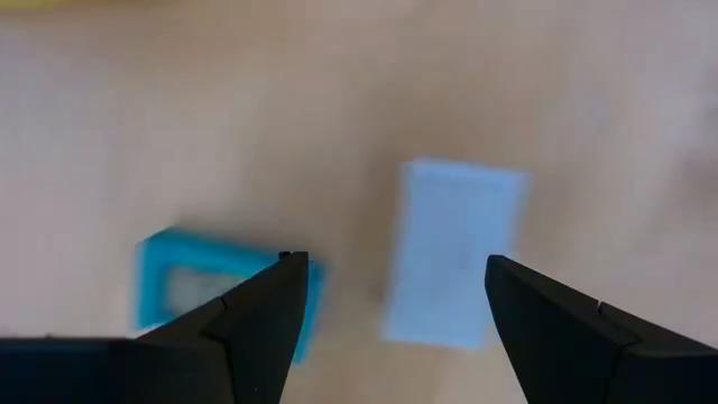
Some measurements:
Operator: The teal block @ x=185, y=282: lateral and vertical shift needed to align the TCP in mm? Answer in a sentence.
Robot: The alignment correction needed for the teal block @ x=185, y=282 in the end effector's frame is 78 millimeters to the left and 19 millimeters down.
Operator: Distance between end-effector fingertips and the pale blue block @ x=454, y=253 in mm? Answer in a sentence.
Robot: The separation between the fingertips and the pale blue block @ x=454, y=253 measures 33 millimeters.
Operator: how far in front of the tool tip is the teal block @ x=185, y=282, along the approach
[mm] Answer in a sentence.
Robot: The fingertips would draw level with the teal block @ x=185, y=282 after a forward move of 23 millimeters.
